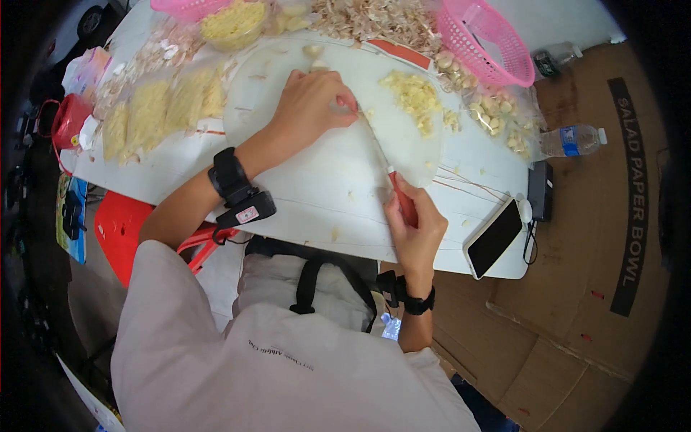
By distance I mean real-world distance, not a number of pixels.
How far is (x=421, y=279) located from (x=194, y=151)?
0.361 meters

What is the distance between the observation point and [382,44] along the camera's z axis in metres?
0.275

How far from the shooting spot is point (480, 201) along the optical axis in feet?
1.083

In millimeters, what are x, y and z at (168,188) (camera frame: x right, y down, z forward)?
(-242, -40, 242)

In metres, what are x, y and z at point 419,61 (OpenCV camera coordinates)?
(0.132, -0.256, 0.283)

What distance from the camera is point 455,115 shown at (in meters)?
0.311

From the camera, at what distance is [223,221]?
231 mm

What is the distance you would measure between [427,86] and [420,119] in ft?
0.211

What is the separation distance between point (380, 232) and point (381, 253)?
30mm

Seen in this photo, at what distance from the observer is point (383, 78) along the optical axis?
27.9 cm

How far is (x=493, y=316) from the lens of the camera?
45.6 cm

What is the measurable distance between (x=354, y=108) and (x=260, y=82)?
13.8cm

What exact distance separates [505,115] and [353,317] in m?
0.486

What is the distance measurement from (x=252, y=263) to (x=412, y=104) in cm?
40.2

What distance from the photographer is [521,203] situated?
1.124 feet

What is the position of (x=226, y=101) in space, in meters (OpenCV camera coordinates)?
(-0.158, -0.160, 0.248)

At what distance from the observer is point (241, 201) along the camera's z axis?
23.2 centimetres

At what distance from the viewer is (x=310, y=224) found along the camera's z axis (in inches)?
11.01
